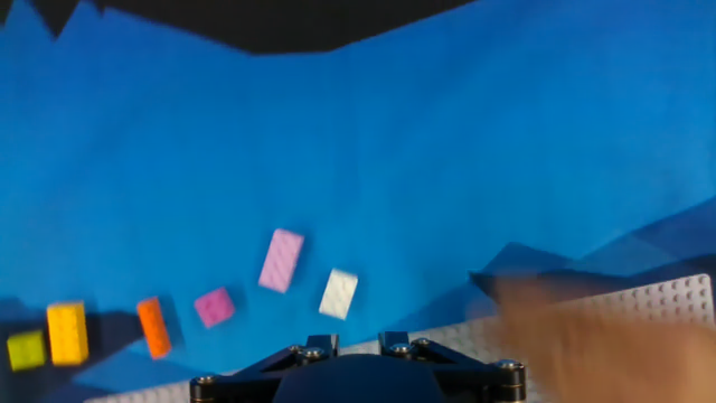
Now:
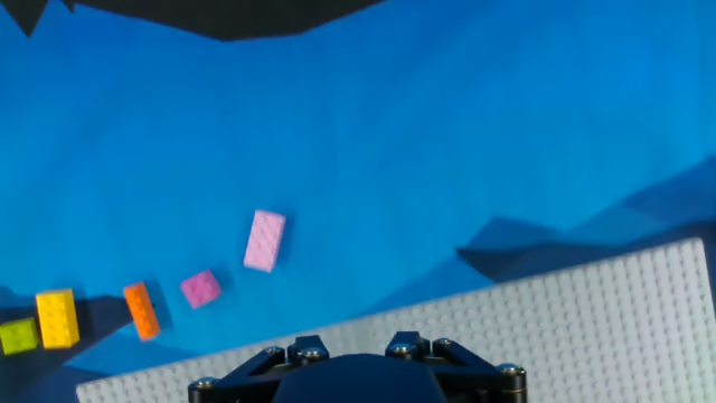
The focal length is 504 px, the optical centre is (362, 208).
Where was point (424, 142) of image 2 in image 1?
[442, 169]
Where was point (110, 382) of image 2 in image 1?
[118, 399]
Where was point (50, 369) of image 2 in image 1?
[57, 385]
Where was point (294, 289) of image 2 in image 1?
[308, 310]
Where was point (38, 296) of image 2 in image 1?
[49, 308]
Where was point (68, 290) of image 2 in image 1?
[80, 303]
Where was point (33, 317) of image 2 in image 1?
[42, 330]
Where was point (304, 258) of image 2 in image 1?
[319, 279]
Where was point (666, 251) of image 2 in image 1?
[674, 285]
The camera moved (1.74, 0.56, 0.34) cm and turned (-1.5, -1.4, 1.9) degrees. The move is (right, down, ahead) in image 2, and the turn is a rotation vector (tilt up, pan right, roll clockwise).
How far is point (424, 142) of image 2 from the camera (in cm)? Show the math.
Same point in image 1: (442, 169)
Lens distortion: small
Without the rotation = (442, 169) rotated by (1.5, 1.4, -1.9) degrees = (453, 153)
Disparity in x = 453 − 424 = 29 px
Pixels from centre = 453 − 362 = 91 px
Depth = (focal length × move right − pixels from centre × move ahead) / disparity = (504 × 1.74 − 91 × 0.34) / 29 = (876.96 − 30.94) / 29 = 846.02 / 29 = 29.2 cm
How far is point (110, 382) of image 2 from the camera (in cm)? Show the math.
Same point in image 1: (118, 399)
Lens distortion: small
Without the rotation = (118, 399) rotated by (1.5, 1.4, -1.9) degrees = (141, 390)
Disparity in x = 141 − 110 = 31 px
Pixels from centre = 141 − 362 = -221 px
Depth = (focal length × move right − pixels from centre × move ahead) / disparity = (504 × 1.74 − (-221) × 0.34) / 31 = (876.96 − (-75.14)) / 31 = 952.1 / 31 = 30.7 cm
